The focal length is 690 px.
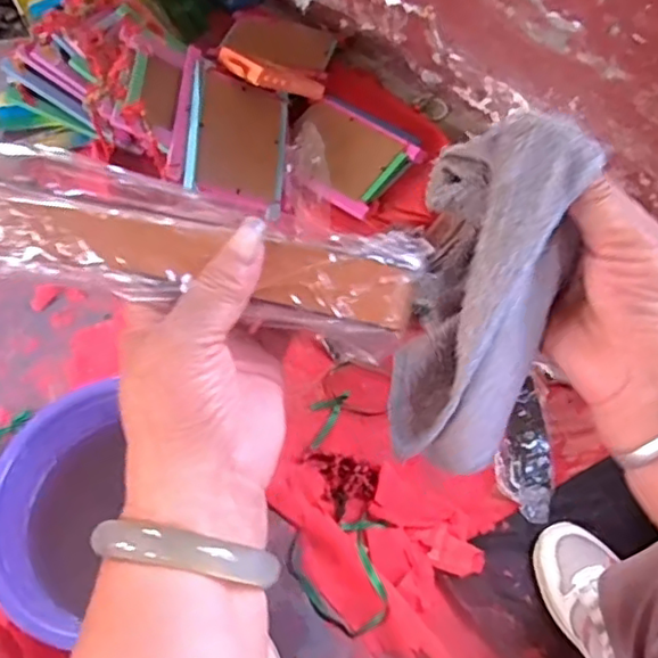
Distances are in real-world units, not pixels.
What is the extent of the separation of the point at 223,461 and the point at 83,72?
0.987 m

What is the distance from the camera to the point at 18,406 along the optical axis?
91.7cm

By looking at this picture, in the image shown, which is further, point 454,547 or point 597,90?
point 597,90

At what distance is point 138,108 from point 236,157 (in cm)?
16.0

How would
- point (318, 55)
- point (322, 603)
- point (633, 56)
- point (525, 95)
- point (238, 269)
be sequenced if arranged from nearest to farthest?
point (238, 269), point (322, 603), point (633, 56), point (525, 95), point (318, 55)

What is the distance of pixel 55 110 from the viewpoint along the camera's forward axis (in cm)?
113.4

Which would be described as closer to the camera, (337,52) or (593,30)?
(593,30)

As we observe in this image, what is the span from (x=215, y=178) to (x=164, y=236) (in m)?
0.789

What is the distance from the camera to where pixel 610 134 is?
104.5cm

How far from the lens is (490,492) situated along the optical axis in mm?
828

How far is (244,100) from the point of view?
1.082 m

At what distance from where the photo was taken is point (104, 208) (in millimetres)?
288

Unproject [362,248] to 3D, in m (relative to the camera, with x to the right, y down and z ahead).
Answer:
(0.014, -0.034, 0.294)

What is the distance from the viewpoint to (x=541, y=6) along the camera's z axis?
38.35 inches

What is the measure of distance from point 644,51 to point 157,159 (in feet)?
2.351

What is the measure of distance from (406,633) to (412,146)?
2.381 ft

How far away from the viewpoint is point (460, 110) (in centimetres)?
122.0

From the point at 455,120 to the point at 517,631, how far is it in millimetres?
854

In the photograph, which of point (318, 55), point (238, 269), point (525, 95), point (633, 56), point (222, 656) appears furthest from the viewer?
point (318, 55)

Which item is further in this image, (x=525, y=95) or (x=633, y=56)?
(x=525, y=95)

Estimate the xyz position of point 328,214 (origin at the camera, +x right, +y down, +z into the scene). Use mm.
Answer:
(-1, -177, 1061)

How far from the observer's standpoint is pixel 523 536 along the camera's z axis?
2.619ft

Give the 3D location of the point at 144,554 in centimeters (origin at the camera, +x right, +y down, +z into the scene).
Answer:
(-7.0, 8.5, 26.0)
